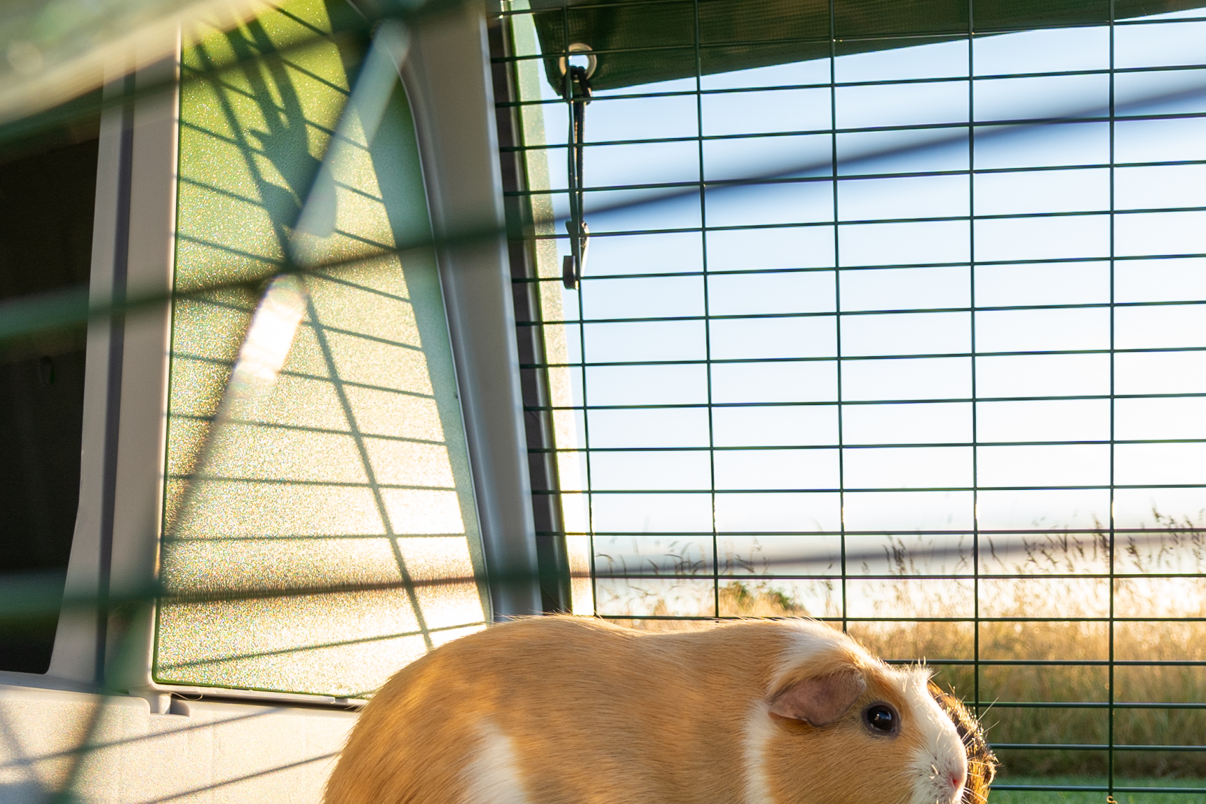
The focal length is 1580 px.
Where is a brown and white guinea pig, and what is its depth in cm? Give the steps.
Pixel: (639, 765)
Opposite edges: (329, 784), (961, 743)
Size in the image = √((961 − 329)² + (784 − 743)²) = 633 px
Actual size ≈ 23.0 cm
Distance = focal length × actual size ÷ size in the image = 1580 × 23.0 ÷ 633 = 57.4 cm
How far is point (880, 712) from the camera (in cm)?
61.5
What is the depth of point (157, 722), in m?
0.64
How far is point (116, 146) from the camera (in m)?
0.67
